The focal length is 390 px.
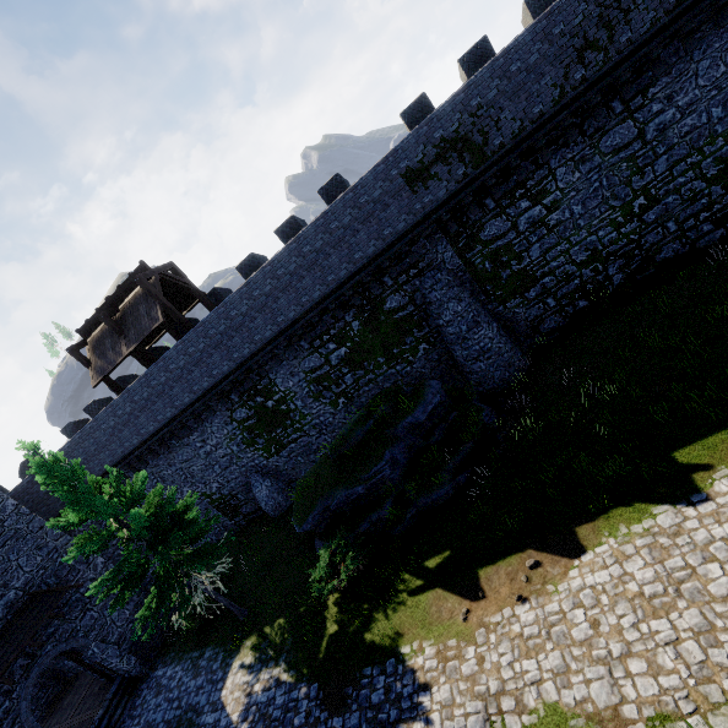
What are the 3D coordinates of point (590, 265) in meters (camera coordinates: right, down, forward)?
(9.28, -4.06, 15.95)

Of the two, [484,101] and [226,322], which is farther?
[226,322]

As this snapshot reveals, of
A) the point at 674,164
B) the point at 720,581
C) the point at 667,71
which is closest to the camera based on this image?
the point at 720,581

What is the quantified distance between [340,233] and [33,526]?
19914 millimetres

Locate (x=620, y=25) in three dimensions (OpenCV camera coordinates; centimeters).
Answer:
(800, -1056, 1223)

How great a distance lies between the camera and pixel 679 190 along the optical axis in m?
14.5

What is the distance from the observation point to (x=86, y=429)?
70.8 feet

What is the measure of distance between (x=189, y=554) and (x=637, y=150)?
870 inches

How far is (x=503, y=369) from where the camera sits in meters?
16.4

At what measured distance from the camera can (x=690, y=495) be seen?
28.9 feet

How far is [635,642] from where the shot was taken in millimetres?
7439

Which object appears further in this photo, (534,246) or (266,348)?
(266,348)

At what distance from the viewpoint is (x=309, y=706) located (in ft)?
36.5

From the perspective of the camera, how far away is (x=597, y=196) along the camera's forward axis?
14819mm

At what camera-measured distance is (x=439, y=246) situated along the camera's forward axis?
53.0 feet

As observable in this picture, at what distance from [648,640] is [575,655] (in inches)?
56.9

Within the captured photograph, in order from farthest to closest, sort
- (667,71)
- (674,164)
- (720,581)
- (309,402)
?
(309,402) → (674,164) → (667,71) → (720,581)

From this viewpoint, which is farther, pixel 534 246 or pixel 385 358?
pixel 385 358

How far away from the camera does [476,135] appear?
13882mm

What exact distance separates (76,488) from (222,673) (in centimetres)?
880

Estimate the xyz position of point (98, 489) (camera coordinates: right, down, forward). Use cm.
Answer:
(-1000, 473, 1494)

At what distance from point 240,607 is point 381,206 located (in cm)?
1816

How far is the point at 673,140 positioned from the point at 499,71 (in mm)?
6775
